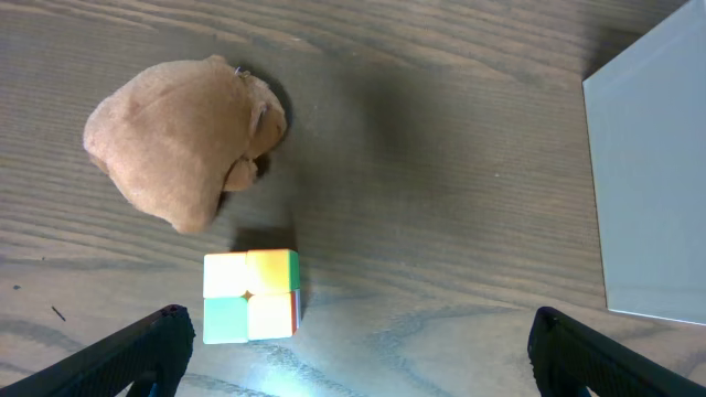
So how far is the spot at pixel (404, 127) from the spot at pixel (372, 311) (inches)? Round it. 6 inches.
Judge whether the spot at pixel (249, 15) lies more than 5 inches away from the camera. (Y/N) Y.
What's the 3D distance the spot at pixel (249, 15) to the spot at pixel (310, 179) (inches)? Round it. 6 inches.
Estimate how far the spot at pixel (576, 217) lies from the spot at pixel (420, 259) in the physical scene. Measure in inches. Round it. 5 inches.
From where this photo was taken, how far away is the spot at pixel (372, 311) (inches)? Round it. 10 inches.
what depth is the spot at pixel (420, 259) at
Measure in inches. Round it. 10 inches.
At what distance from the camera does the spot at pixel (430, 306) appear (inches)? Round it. 10 inches.
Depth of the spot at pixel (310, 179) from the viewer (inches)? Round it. 11 inches.
